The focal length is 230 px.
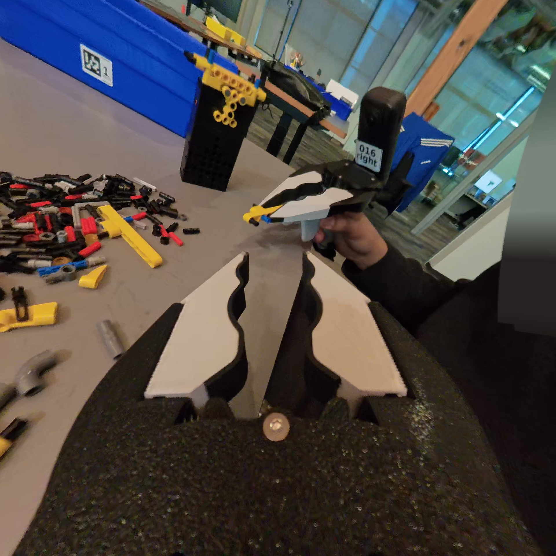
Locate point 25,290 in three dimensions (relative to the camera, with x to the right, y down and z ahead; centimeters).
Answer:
(-14.8, 0.8, 13.6)

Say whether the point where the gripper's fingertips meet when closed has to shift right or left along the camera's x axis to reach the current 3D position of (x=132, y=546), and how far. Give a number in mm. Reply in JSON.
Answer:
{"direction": "left", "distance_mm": 23}

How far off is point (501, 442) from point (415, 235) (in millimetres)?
3988

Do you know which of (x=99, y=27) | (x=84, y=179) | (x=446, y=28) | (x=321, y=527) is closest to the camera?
(x=321, y=527)

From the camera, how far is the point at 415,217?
4.227 m

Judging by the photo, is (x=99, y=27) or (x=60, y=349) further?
(x=99, y=27)

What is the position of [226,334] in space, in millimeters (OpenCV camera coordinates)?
(-17, 19, 80)

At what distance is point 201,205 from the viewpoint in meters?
0.273

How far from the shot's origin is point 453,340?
0.830 ft

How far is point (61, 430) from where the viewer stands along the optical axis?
10.6cm

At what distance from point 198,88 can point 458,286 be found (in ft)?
1.357

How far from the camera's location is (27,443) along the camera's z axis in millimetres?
99

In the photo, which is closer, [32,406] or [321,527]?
[321,527]

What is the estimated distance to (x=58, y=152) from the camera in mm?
224

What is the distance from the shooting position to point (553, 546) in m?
0.136

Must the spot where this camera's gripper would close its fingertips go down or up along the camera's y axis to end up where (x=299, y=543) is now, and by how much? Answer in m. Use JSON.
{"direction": "down", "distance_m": 0.057}

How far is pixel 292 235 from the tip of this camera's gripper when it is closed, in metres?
0.179

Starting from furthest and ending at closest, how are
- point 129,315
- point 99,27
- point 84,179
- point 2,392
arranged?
point 99,27 → point 84,179 → point 129,315 → point 2,392

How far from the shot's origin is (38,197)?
0.175 m

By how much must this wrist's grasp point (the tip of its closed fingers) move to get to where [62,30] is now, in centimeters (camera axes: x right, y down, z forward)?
(-27.8, -30.5, 14.9)

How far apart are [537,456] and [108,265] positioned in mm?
329

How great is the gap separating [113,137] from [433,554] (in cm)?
39.7

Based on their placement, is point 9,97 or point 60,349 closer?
point 60,349

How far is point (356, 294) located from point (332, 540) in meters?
0.075

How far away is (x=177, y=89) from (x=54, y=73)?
0.170 meters

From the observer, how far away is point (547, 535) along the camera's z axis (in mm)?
140

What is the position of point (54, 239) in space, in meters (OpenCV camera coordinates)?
(-0.153, -0.027, 0.160)
